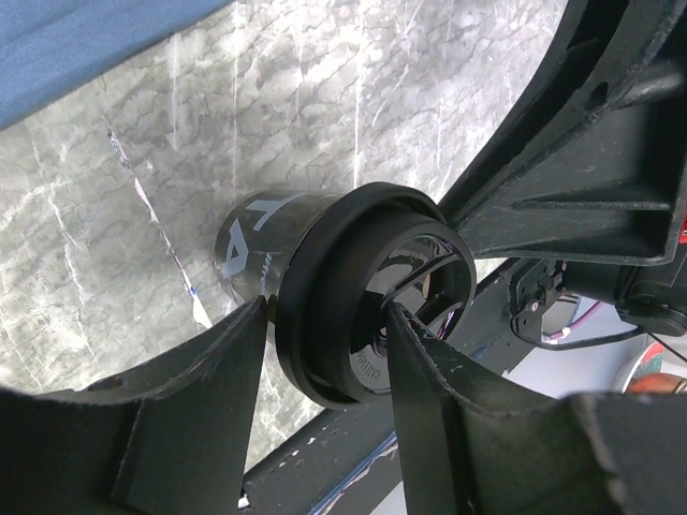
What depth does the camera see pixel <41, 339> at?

About 17.8 cm

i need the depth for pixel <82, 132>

About 16.8 cm

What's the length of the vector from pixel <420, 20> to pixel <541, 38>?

About 14.5 cm

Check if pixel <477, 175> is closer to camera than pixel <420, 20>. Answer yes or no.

Yes

